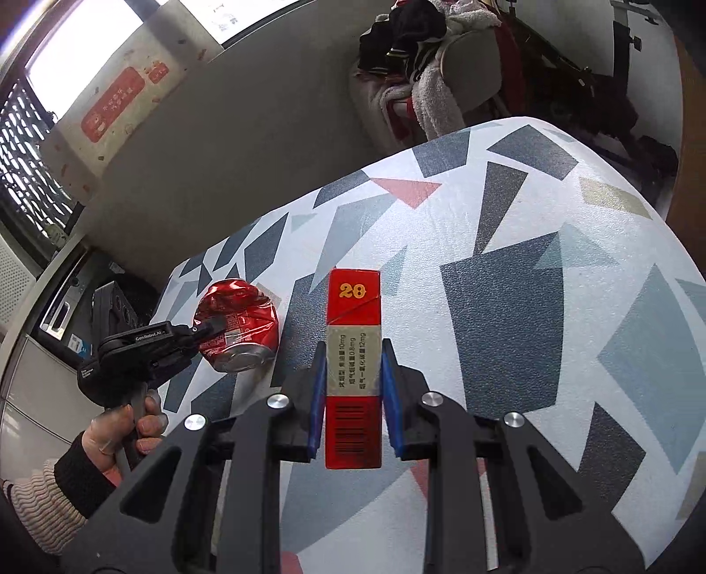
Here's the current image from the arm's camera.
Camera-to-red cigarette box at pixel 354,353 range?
10.9 centimeters
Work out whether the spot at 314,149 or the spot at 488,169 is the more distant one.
the spot at 314,149
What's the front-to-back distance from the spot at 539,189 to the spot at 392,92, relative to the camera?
53.5 centimeters
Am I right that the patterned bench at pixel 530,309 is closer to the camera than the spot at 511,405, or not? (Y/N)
N
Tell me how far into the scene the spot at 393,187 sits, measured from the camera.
35.7 centimeters
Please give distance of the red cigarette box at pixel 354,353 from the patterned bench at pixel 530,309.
14.5 centimeters
